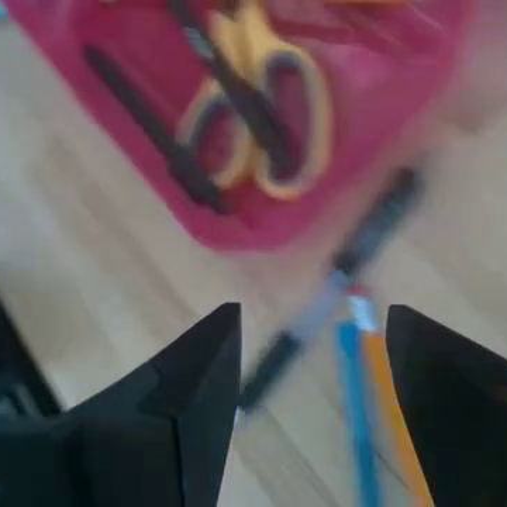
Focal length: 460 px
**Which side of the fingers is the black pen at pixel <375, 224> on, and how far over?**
30 mm to the right

